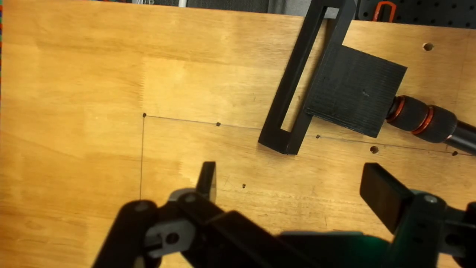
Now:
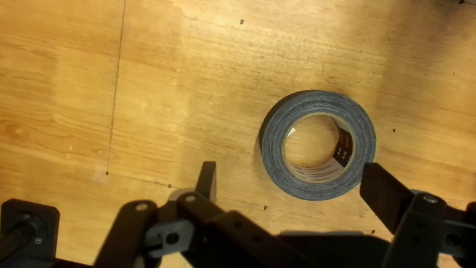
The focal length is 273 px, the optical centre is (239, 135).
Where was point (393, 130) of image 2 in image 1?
out of view
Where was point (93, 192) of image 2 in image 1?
out of view
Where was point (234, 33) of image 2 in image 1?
[238, 196]
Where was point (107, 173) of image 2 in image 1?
out of view
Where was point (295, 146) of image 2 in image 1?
out of view
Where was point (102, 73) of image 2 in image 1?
hidden
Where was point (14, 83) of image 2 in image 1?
[53, 249]
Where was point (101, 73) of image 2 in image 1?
hidden
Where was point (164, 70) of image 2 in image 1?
hidden
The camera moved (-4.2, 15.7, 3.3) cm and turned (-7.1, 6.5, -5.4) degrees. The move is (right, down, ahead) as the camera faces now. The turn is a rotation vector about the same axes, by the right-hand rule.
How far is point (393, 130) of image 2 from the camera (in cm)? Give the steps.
Same point in image 1: out of view, so can't triangulate
Estimated depth ≈ 34.9 cm
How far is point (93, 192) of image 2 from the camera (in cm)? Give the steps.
Same point in image 1: out of view, so can't triangulate
Estimated depth ≈ 37.9 cm
